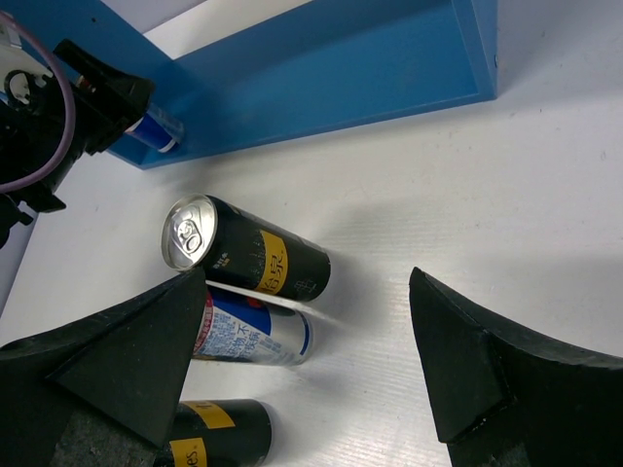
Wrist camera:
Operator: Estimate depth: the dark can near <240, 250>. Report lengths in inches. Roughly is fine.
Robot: 10 in.
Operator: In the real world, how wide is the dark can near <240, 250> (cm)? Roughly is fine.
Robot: 5 cm.
